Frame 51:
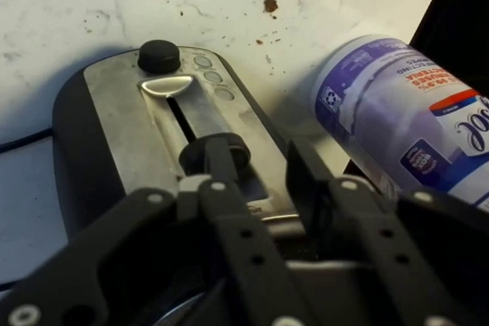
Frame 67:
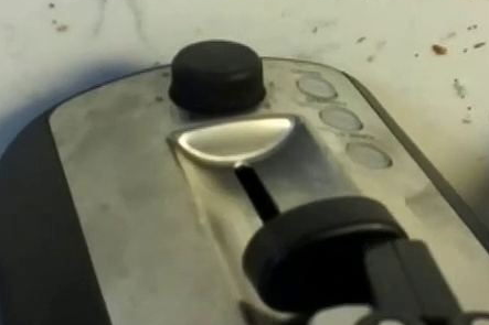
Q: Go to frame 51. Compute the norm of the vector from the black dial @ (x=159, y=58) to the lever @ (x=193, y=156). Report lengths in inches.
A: 3.4 inches
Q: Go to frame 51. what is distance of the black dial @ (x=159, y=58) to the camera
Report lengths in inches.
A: 11.2 inches
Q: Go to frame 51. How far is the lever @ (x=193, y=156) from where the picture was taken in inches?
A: 9.0 inches
